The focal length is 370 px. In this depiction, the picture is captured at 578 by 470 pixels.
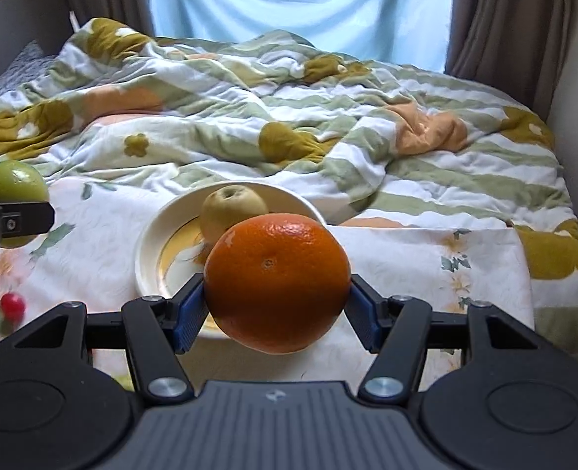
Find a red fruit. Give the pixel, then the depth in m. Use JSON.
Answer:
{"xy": [10, 304], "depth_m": 0.297}

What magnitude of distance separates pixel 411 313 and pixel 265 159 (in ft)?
2.270

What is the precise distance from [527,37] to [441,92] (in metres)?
0.438

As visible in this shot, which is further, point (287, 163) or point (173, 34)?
point (173, 34)

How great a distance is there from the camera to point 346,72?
105.0 centimetres

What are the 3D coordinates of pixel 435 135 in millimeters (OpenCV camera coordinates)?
(346, -226, 793)

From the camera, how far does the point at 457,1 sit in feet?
3.201

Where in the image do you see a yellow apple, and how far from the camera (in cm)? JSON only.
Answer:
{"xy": [233, 207], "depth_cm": 33.9}

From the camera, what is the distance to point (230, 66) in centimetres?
97.6

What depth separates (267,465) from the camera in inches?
1.72

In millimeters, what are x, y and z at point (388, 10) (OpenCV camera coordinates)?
(391, -840, 1171)

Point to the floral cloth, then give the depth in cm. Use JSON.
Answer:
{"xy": [417, 266], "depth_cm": 36.5}

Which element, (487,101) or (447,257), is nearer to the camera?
(447,257)

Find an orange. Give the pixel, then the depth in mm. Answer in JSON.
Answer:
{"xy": [277, 283], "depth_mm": 113}

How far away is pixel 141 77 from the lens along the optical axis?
33.42 inches

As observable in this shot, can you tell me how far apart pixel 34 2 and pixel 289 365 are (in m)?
1.658

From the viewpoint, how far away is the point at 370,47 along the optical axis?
4.236 ft

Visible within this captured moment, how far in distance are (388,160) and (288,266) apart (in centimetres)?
69.9

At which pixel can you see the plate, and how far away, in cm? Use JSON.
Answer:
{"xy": [150, 245], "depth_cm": 35.4}

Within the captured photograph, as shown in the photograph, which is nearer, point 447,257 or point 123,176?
point 447,257

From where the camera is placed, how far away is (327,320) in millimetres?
120

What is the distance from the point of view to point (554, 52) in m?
0.871
